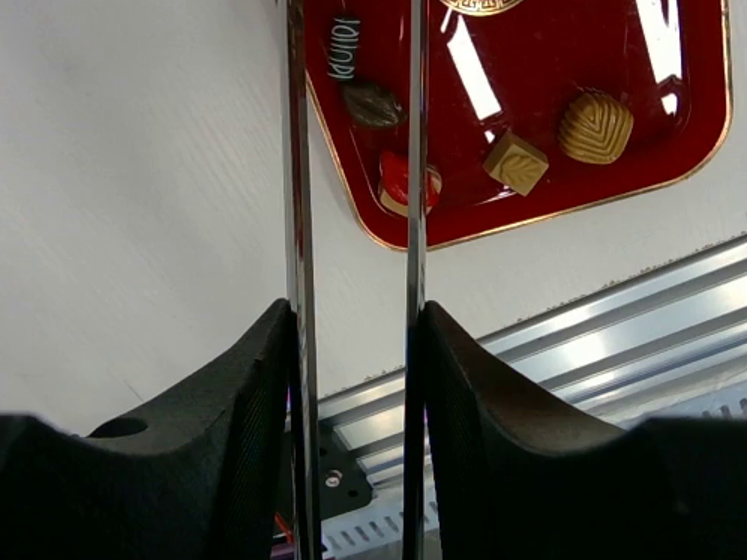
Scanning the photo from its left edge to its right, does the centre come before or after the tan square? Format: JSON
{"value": "before"}
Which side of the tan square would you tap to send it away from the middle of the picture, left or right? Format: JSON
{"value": "left"}
